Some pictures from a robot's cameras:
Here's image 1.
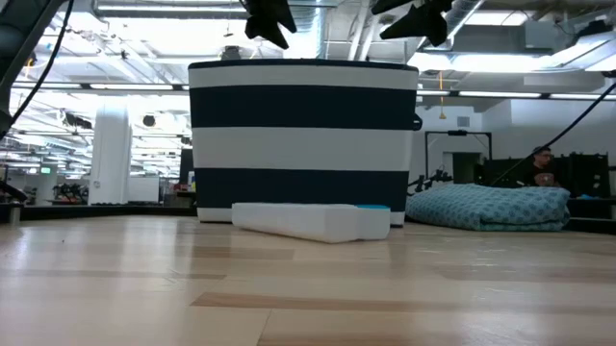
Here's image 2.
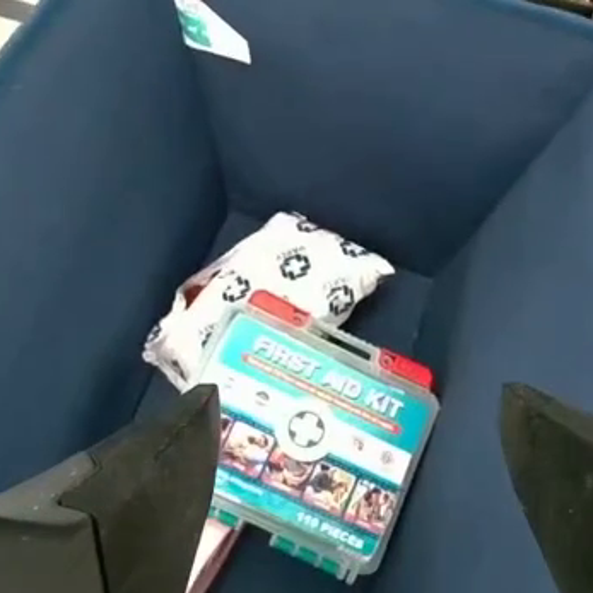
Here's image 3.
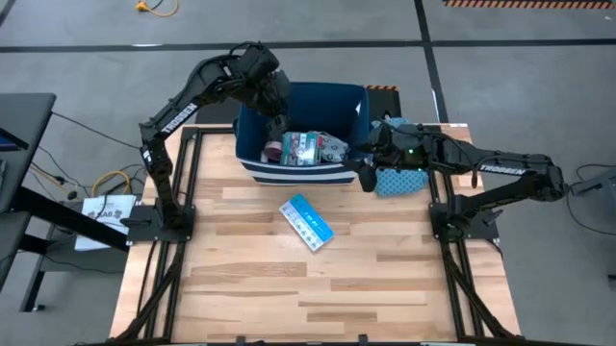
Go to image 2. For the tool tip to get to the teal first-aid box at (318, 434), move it 1 centimeter to the left, 12 centimeters down and 18 centimeters forward.
